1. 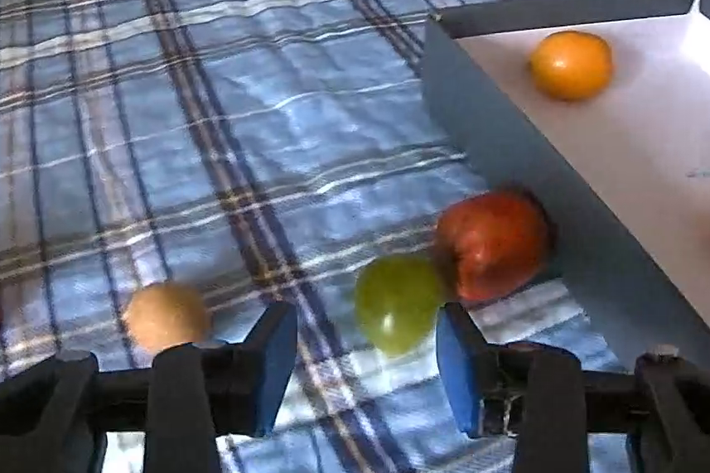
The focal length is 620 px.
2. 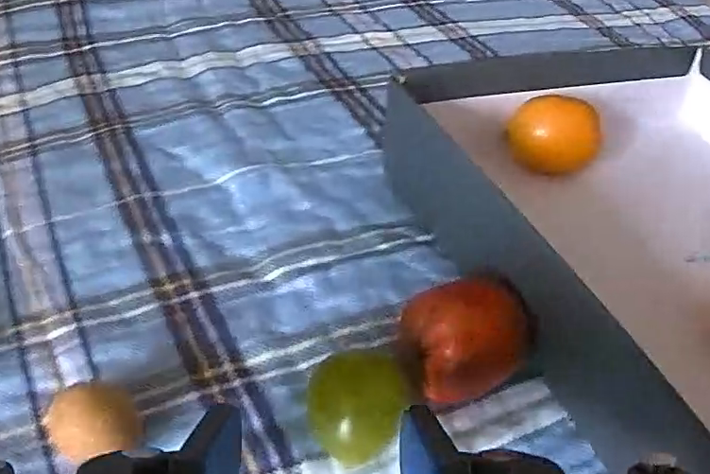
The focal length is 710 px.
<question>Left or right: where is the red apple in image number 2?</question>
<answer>right</answer>
